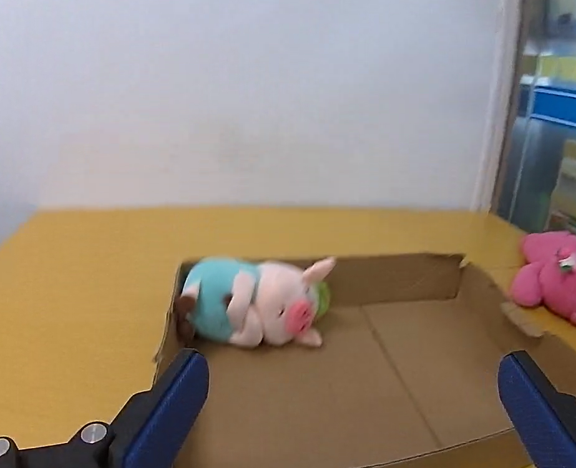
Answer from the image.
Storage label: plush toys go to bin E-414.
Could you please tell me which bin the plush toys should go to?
Bin E-414.
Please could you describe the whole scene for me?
An open cardboard box sits on a yellow surface in front of a pale wall, with a pig plush toy in its far left corner. Another pink plush toy is outside the box at the right edge of the view. Two dark blue gripper fingers reach in from the bottom left and the right.
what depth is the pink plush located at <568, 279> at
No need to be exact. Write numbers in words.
Twenty inches.
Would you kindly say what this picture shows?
The picture shows a pig plush toy lying in a cardboard box on a yellow surface, with parts of a gripper visible at the bottom.
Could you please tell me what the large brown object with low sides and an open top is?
It is an open cardboard box.
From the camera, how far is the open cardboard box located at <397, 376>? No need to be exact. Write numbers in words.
Seventeen inches.
